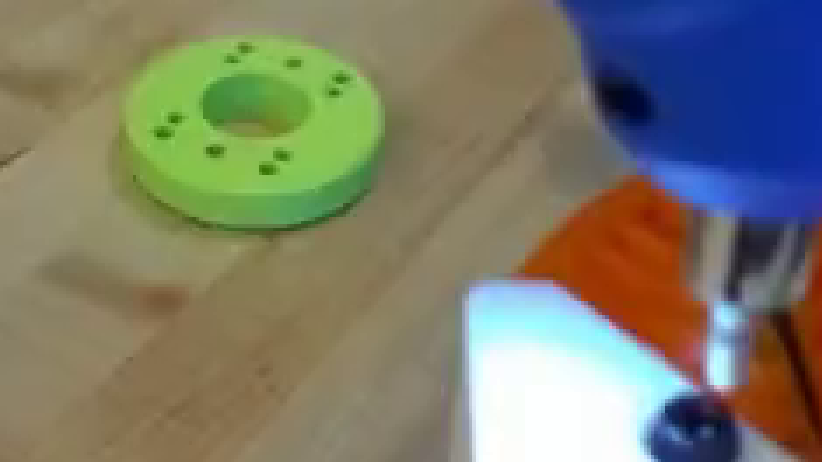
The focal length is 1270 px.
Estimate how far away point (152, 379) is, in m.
0.361
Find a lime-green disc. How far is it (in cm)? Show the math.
Pixel: (253, 113)
Edge pixels: (124, 133), (383, 133)
Apparent size = 383 − 124 = 259 px
Actual size ≈ 8.6 cm
Depth = focal length × actual size / apparent size = 1270 × 8.6 / 259 = 42.2 cm
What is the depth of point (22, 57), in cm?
47.7
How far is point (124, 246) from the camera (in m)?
0.403
